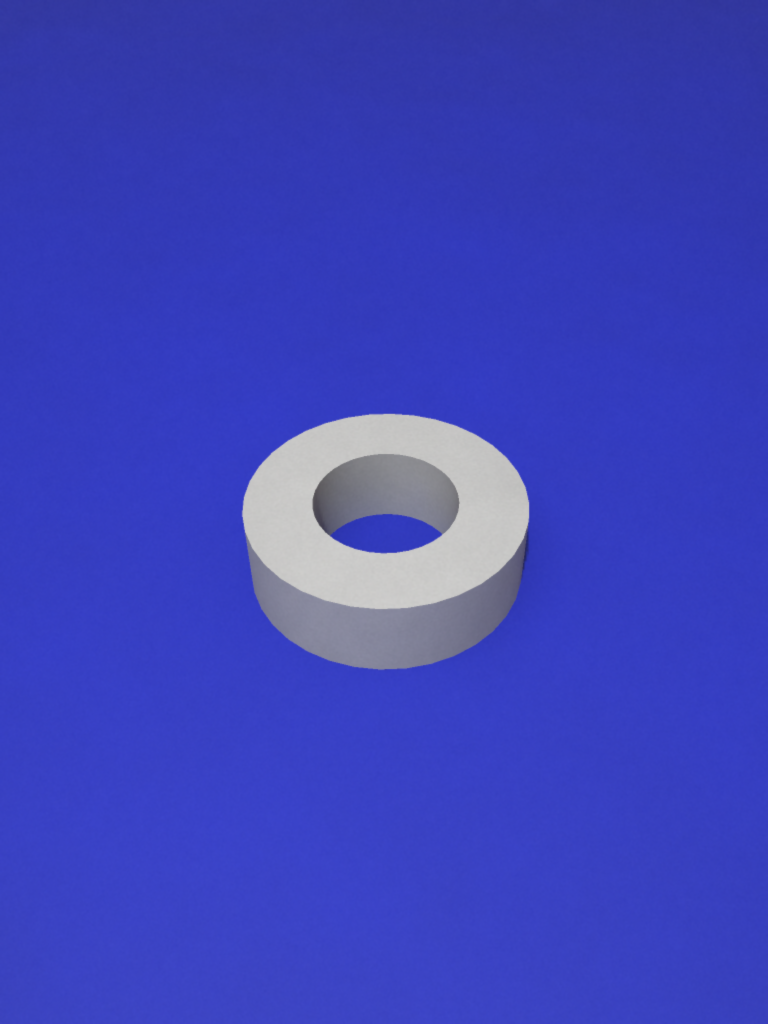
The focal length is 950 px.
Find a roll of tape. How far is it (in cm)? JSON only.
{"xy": [386, 590], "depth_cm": 18.7}
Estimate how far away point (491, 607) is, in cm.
19.7
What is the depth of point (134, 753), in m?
0.183
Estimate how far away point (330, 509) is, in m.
0.221
